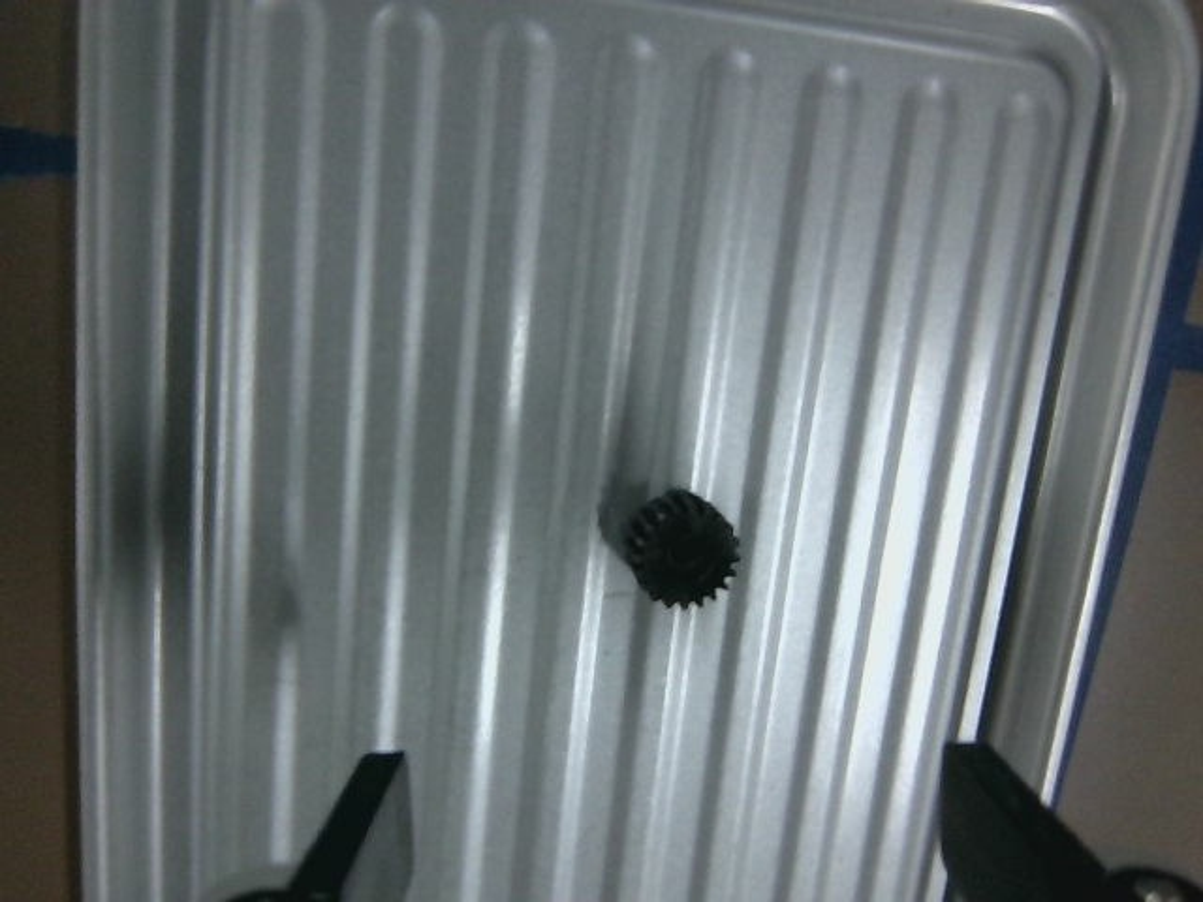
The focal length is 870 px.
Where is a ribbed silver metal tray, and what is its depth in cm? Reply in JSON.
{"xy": [448, 277], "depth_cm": 16.5}
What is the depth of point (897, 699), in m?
0.197
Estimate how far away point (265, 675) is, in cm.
17.6
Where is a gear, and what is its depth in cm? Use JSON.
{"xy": [679, 544], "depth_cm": 17.0}
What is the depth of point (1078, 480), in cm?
19.0
